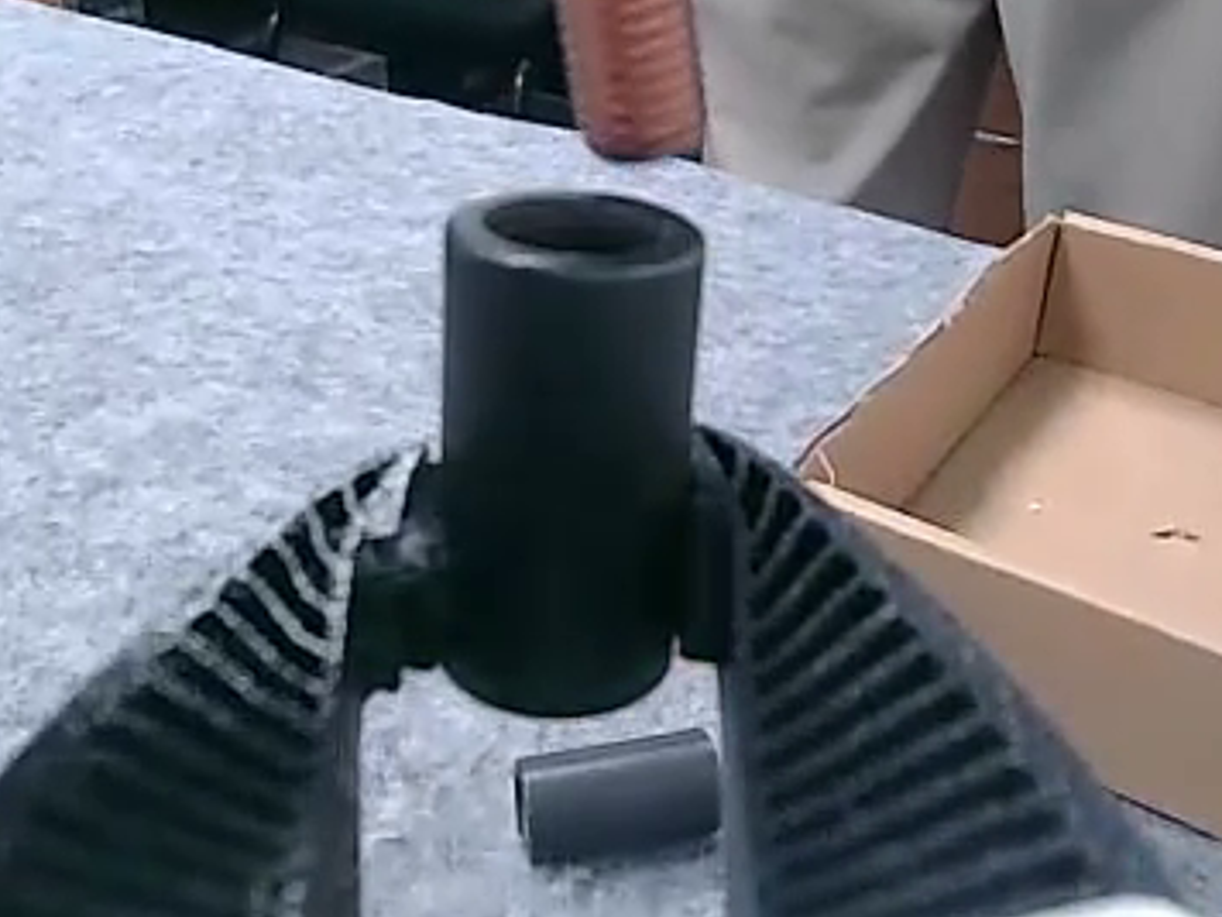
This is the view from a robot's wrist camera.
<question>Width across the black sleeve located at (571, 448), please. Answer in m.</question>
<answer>My estimate is 0.020 m.</answer>
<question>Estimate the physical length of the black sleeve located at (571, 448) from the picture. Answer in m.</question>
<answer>About 0.042 m.</answer>
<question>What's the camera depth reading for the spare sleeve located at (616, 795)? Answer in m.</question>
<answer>I'd estimate 0.260 m.</answer>
